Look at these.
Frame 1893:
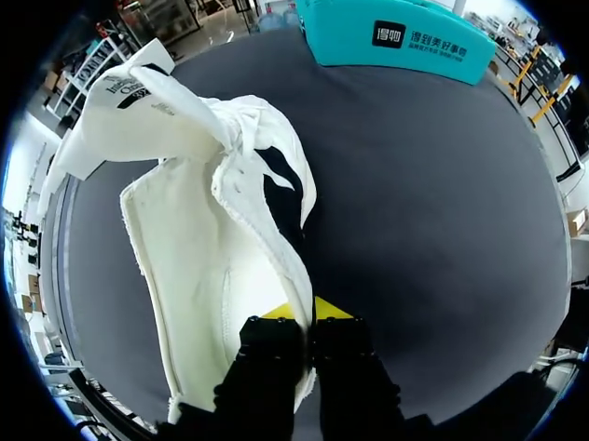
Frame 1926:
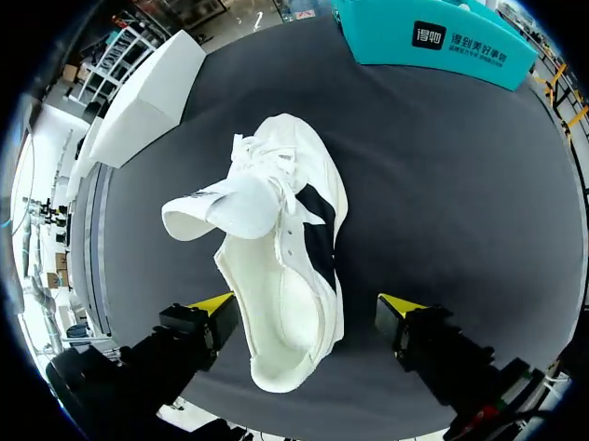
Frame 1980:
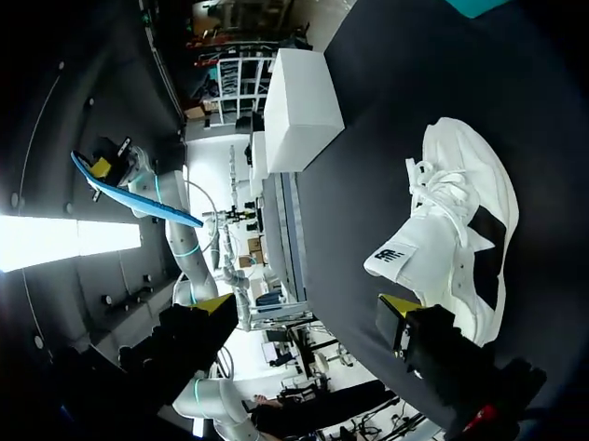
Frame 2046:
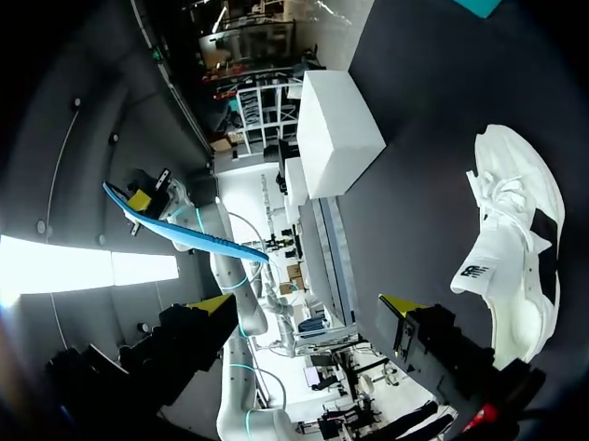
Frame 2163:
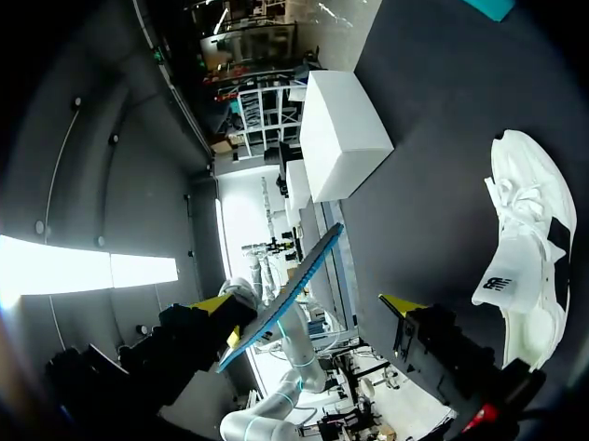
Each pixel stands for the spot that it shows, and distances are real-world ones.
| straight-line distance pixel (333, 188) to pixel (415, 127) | 329 millimeters |
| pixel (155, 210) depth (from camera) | 3065 millimeters |
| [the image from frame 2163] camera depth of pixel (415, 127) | 308 millimeters |
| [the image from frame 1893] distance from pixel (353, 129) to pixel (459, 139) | 177 millimeters |
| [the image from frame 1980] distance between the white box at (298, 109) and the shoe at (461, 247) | 422 millimeters |
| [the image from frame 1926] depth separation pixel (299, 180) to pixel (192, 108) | 178 millimeters |
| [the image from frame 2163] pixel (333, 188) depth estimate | 600 millimeters |
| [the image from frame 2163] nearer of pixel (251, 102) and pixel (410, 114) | Pixel (410, 114) |
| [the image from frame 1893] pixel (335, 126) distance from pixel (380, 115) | 68 millimeters |
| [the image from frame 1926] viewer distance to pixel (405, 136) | 212 millimeters |
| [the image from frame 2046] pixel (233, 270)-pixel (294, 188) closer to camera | Pixel (233, 270) |
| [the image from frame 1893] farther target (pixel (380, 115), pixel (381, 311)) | Pixel (380, 115) |
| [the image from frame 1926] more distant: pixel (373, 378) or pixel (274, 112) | Pixel (274, 112) |
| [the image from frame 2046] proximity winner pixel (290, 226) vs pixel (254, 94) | Pixel (254, 94) |
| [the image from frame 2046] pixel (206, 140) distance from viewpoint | 4340 millimeters |
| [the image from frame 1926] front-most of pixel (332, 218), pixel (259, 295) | Pixel (259, 295) |
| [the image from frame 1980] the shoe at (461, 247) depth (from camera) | 116 millimeters |
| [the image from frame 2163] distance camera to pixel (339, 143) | 384 millimeters |
